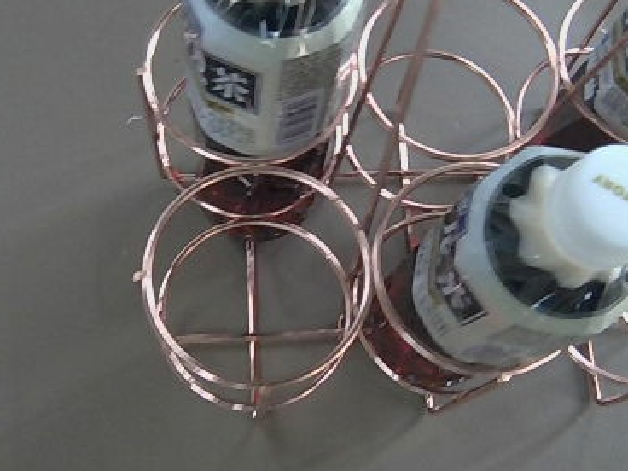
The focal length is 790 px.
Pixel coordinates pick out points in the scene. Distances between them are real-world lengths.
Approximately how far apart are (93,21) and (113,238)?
5.20 inches

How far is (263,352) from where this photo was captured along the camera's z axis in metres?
0.40

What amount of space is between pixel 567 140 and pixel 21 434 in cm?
29.3

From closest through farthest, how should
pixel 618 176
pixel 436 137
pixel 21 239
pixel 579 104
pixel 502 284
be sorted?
pixel 618 176 → pixel 502 284 → pixel 579 104 → pixel 21 239 → pixel 436 137

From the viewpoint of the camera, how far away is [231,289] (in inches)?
16.21

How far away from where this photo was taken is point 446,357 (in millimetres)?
298

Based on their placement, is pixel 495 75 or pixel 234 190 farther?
pixel 495 75

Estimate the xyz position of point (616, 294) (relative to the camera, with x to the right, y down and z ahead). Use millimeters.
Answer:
(91, 18, 240)

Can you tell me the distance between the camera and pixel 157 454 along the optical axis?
38.0 centimetres

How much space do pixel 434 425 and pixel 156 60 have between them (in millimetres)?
251

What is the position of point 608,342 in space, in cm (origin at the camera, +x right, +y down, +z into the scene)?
(15.7, 5.7, 42.2)

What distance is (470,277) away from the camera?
0.25 meters

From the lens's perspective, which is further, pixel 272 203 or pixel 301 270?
pixel 301 270

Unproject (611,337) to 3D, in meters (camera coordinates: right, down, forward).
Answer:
(0.159, 0.054, 0.423)

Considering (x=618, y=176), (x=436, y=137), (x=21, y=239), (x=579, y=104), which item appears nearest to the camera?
(x=618, y=176)

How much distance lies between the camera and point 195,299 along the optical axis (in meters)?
0.41

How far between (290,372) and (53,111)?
0.19m

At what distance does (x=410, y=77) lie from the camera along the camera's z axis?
1.506 feet

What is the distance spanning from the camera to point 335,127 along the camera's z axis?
1.090 ft

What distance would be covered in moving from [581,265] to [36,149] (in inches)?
12.13

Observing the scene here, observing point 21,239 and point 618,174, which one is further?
point 21,239

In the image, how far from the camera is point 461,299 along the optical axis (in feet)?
0.85

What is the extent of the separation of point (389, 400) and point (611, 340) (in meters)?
0.13
